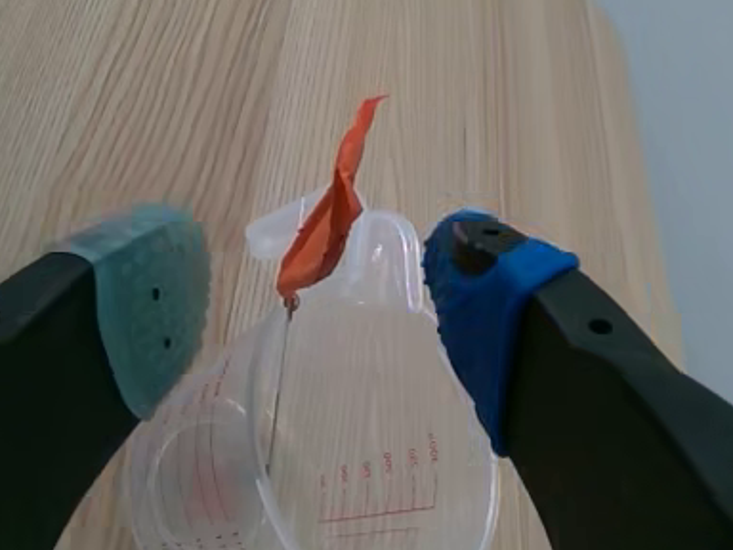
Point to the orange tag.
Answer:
[323, 232]

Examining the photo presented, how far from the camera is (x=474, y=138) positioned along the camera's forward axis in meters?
0.479

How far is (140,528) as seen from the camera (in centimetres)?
23.0

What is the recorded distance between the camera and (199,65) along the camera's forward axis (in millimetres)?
331

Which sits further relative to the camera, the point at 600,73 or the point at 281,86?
the point at 600,73

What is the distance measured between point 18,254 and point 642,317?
1.469 ft

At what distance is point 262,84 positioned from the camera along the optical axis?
355 mm

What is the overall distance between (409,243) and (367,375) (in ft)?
0.153

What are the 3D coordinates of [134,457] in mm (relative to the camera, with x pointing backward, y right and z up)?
(-242, -73, -57)

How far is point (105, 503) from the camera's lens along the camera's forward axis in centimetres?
23.9

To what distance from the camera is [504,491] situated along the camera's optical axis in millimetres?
376

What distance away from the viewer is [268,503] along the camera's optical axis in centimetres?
17.3

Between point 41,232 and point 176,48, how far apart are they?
114mm

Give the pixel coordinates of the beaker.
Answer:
(321, 510)

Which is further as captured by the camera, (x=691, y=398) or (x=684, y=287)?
(x=684, y=287)

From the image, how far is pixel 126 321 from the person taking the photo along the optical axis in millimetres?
92

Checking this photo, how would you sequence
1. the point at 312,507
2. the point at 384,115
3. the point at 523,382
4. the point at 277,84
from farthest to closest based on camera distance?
the point at 384,115 → the point at 277,84 → the point at 312,507 → the point at 523,382

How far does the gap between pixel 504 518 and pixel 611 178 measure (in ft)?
1.131

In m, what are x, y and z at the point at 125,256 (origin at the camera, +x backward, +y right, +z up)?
(-0.090, -0.029, 0.002)
